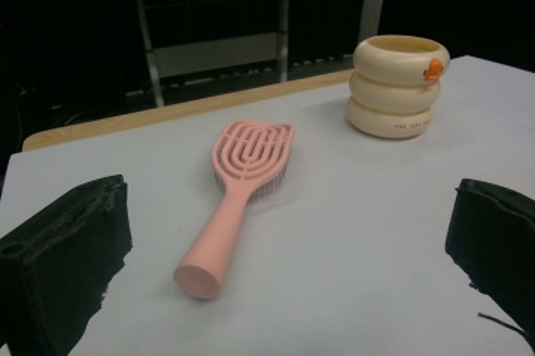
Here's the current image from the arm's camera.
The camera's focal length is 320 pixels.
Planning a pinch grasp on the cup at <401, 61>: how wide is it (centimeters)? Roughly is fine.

10cm

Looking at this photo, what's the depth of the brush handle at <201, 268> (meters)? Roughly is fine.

0.20m

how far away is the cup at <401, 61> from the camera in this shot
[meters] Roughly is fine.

0.33m

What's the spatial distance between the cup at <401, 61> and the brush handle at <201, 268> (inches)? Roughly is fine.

11in

